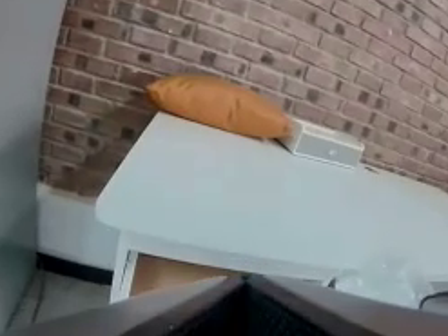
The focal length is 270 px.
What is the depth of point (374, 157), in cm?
104.3
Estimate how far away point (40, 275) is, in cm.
84.2
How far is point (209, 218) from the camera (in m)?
0.325
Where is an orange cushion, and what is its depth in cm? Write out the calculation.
Position in the image: (213, 102)
Edge pixels: (152, 84), (291, 124)
Size in pixels = √((291 - 152)² + (124 - 84)²) = 145 px
Actual size ≈ 36.7 cm
Distance = focal length · actual size / size in pixels = 270 · 36.7 / 145 = 68.3 cm
